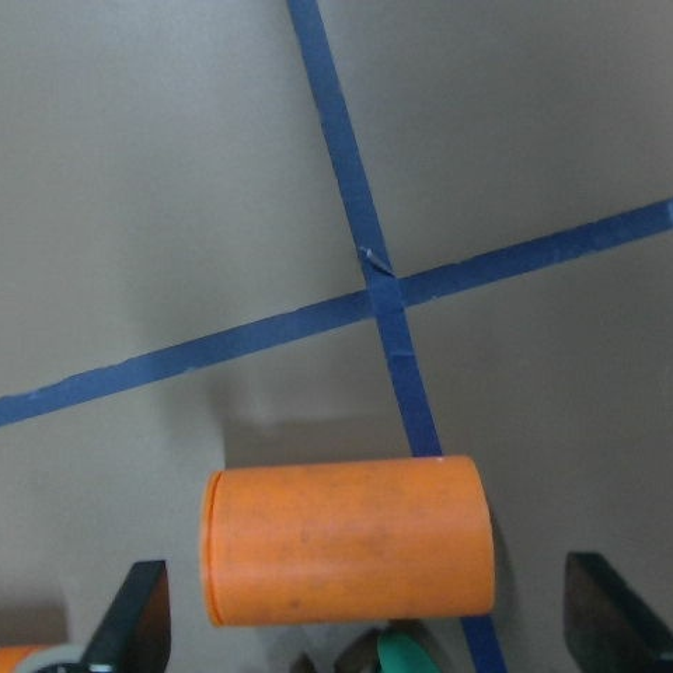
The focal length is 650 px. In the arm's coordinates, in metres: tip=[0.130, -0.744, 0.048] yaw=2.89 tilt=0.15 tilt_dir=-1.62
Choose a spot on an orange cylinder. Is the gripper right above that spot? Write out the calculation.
Orange cylinder: pixel (348, 540)
Where the gripper would land: (358, 548)
Offset right in the picture ≈ -0.003 m
Offset up in the picture ≈ 0.002 m
Picture right, in the arm's axes = (cos(yaw), sin(yaw)) = (cos(2.89), sin(2.89)) = (-0.969, 0.249)
Picture up, in the arm's axes = (-sin(yaw), cos(yaw)) = (-0.249, -0.969)
Move = offset right × picture right + offset up × picture up = -0.003 × (-0.969, 0.249) + 0.002 × (-0.249, -0.969) = (0.002, -0.003) m
Target = tip + move = (0.130, -0.744) + (0.002, -0.003) = (0.132, -0.747) m
Length of the move = √(0.002² + (-0.003)²) = 0.004 m
Lined up (within 0.02 m)? 0.004 < 0.02, so yes
